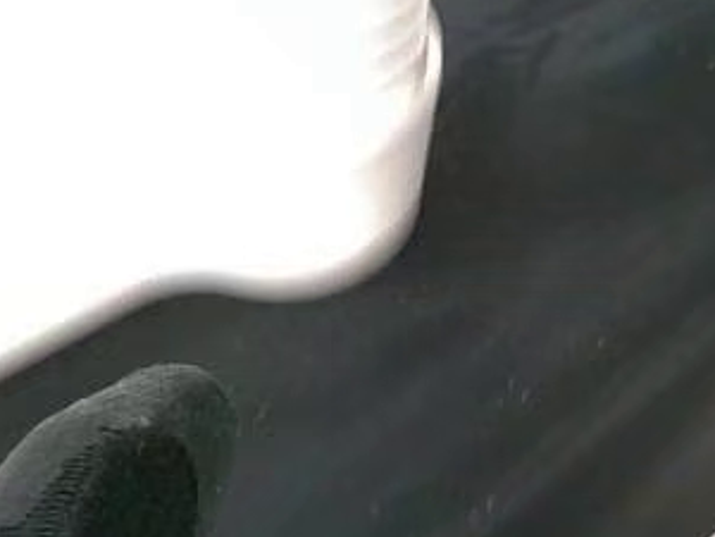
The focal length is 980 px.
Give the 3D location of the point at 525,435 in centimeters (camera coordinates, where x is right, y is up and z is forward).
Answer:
(4.0, -3.9, 22.5)

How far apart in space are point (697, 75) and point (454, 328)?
130 millimetres

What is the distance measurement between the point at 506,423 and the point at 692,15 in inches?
6.82

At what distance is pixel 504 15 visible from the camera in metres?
0.312

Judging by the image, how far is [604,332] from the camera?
0.240 m

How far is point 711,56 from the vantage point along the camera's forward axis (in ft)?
1.004

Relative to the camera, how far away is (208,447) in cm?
9.4

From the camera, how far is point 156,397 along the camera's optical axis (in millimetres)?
92

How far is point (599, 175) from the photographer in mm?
271

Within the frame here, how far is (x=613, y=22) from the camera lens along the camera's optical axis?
0.313m

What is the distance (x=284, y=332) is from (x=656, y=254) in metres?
0.102

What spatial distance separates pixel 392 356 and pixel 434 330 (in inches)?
0.52

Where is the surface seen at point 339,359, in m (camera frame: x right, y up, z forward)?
(-0.004, -0.021, 0.230)

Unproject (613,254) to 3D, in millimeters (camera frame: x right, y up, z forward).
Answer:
(69, 4, 253)

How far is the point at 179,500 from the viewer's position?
0.087 meters

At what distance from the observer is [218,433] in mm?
97
